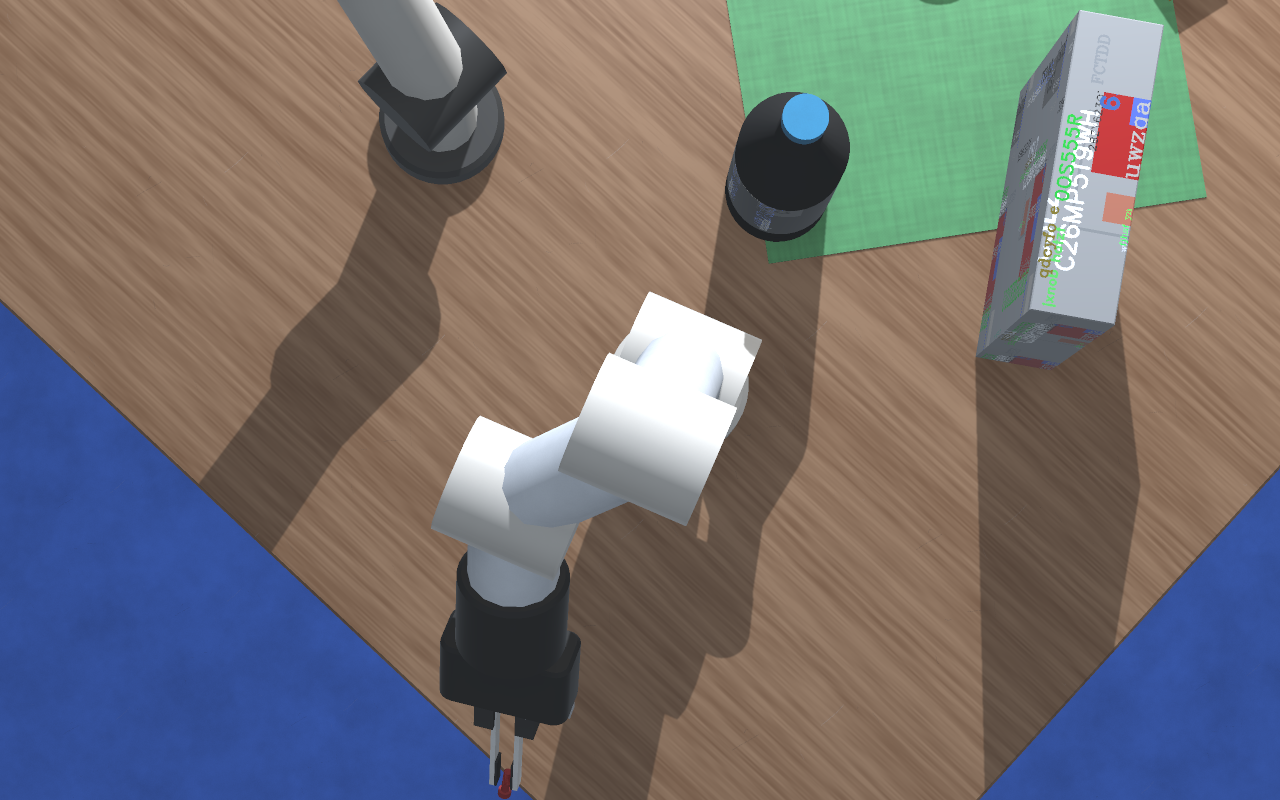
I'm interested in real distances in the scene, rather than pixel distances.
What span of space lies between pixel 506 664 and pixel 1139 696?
1.227 m

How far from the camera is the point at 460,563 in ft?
6.954

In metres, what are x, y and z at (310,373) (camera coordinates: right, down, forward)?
(-0.239, -0.019, 2.377)

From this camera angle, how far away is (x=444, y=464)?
2.373m

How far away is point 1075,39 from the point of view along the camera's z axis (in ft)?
6.954

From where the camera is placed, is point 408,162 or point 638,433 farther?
point 408,162

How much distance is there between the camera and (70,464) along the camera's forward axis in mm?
3200

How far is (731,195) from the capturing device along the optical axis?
7.671ft

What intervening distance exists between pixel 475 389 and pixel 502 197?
14.2cm

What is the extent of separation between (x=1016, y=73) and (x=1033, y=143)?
166 millimetres

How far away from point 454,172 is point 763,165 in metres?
0.278

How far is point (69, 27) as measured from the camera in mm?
2397

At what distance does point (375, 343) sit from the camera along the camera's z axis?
238.0 cm

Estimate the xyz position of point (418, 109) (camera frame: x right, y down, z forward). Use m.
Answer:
(-0.148, -0.194, 2.183)

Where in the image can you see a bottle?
(786, 166)

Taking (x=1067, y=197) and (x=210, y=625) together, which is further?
(x=210, y=625)

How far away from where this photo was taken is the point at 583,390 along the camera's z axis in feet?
7.808

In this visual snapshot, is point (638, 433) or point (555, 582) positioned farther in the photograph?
point (555, 582)
